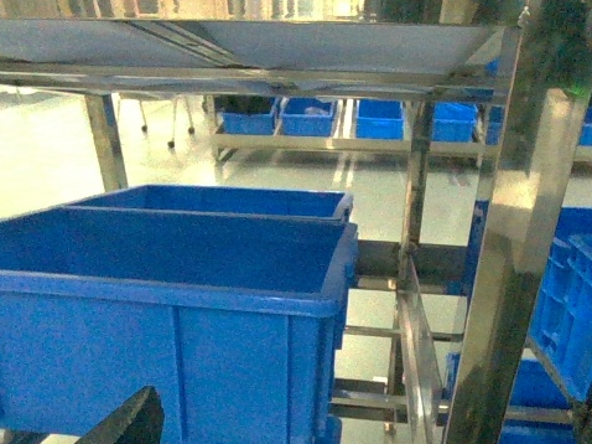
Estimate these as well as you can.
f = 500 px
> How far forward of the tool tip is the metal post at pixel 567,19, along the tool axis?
Around 6.9 inches.
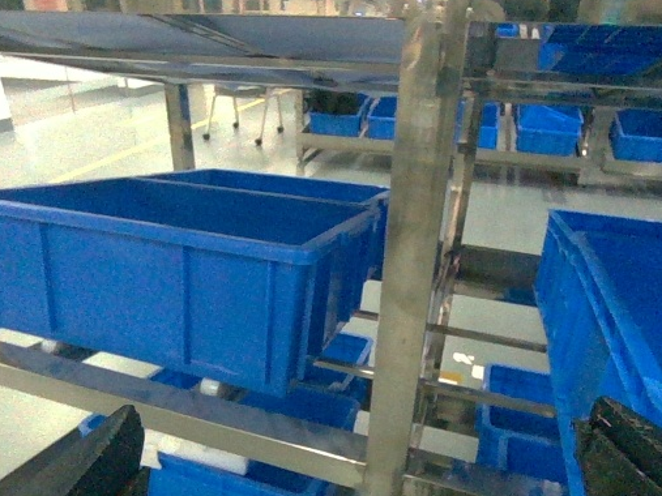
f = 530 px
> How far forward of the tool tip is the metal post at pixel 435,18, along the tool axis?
Around 10.9 inches.
